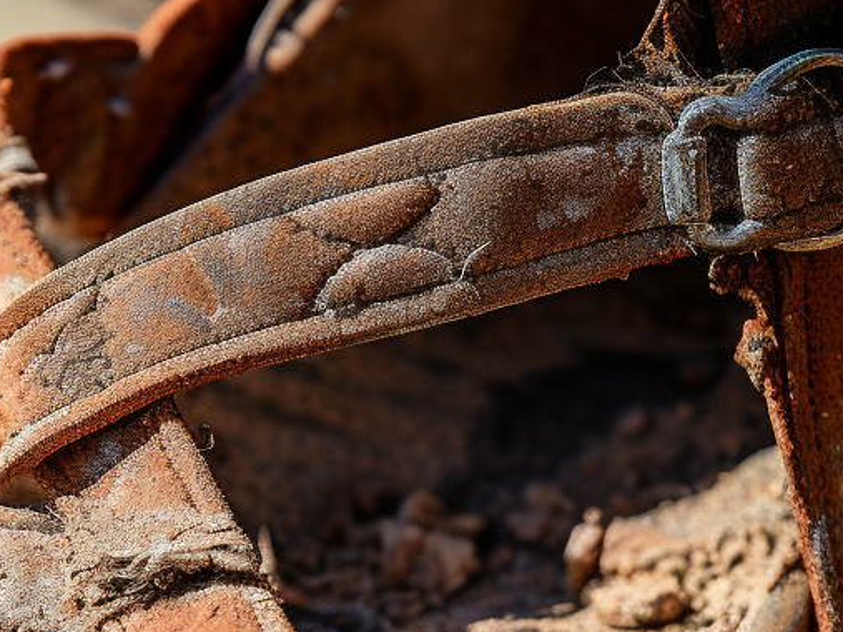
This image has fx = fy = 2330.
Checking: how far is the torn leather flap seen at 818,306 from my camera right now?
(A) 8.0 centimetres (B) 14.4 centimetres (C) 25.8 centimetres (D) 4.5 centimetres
C
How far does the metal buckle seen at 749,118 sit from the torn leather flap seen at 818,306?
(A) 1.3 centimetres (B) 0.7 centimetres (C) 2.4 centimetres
C
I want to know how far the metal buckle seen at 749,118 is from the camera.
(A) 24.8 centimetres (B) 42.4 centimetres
A
